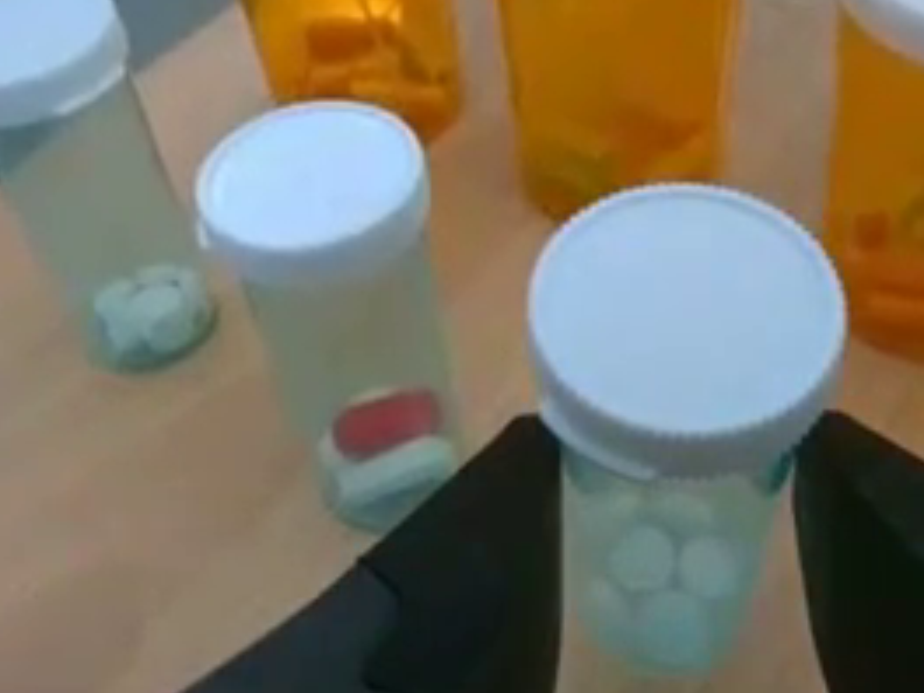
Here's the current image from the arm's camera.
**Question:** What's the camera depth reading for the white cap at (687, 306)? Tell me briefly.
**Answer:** I'd say 94 millimetres.

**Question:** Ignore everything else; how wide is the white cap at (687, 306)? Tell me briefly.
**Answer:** My estimate is 26 millimetres.

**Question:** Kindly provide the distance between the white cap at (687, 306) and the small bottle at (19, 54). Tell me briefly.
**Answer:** 108 millimetres

